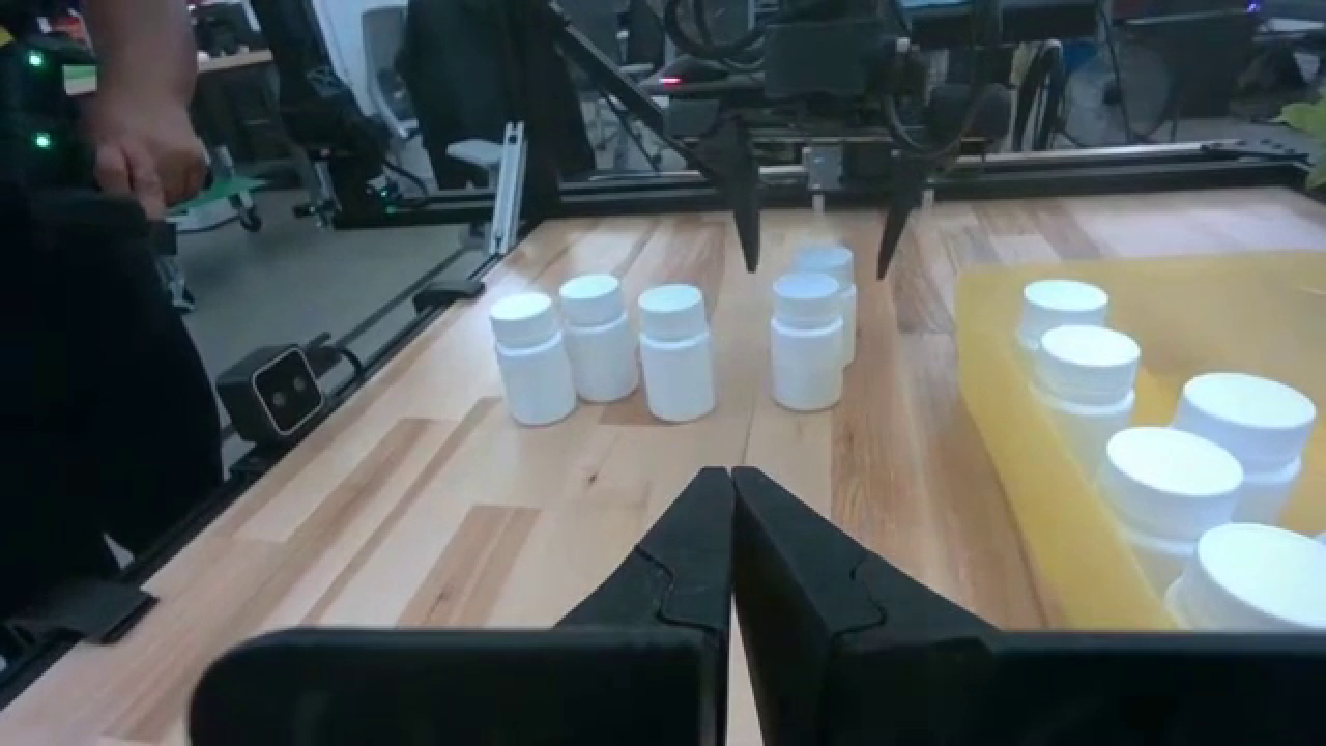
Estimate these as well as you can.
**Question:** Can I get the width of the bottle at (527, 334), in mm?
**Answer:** about 36 millimetres

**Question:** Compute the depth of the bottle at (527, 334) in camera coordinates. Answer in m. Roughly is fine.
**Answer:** about 0.37 metres

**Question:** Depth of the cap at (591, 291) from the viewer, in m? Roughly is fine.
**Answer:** about 0.39 metres

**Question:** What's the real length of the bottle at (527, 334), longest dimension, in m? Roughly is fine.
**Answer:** about 0.08 metres

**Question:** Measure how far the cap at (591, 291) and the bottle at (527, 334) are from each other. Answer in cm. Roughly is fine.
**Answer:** about 5 centimetres

